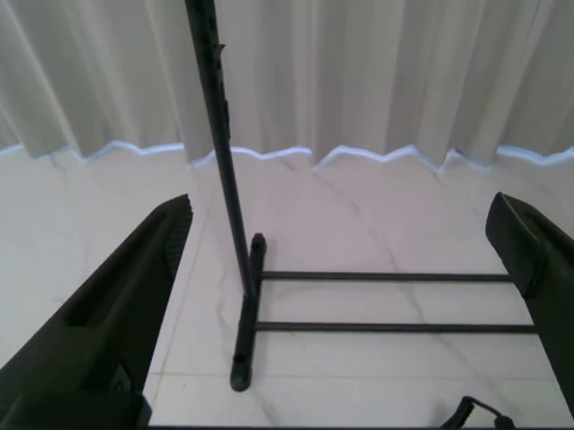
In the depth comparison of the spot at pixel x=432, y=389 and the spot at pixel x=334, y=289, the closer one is the spot at pixel x=432, y=389.
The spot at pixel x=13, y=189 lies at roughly 126 cm from the camera.
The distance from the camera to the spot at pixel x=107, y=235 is 111 cm.
